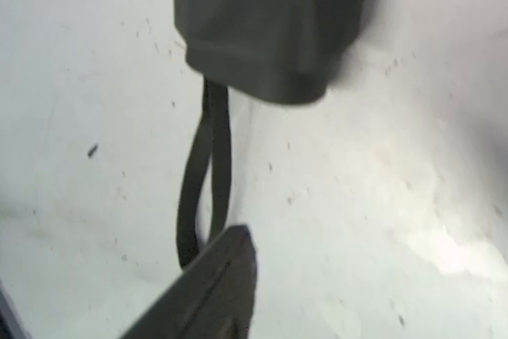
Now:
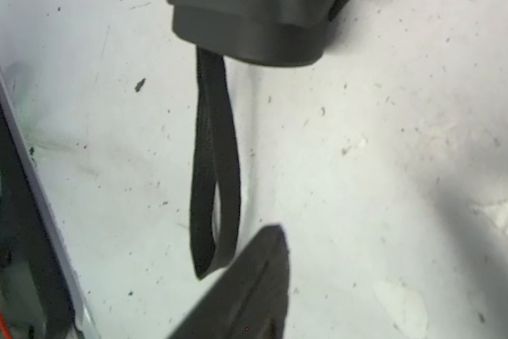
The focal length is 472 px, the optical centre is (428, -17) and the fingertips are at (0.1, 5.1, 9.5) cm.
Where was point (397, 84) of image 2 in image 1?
[331, 143]
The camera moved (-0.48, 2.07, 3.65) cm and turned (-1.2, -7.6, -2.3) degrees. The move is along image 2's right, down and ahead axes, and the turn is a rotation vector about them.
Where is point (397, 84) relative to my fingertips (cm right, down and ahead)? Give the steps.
In image 1: (331, 143)
Lens distortion: small, but non-square pixels can throw off triangulation
Depth ≈ 12.6 cm
Right of the camera ≈ -0.8 cm
Down from the camera ≈ 2.5 cm
Offset = (right, down, depth) − fingertips = (-0.8, 2.5, 12.6) − (0.1, 5.1, 9.5) = (-0.9, -2.6, 3.1) cm
Is that point where the fingertips would close? no
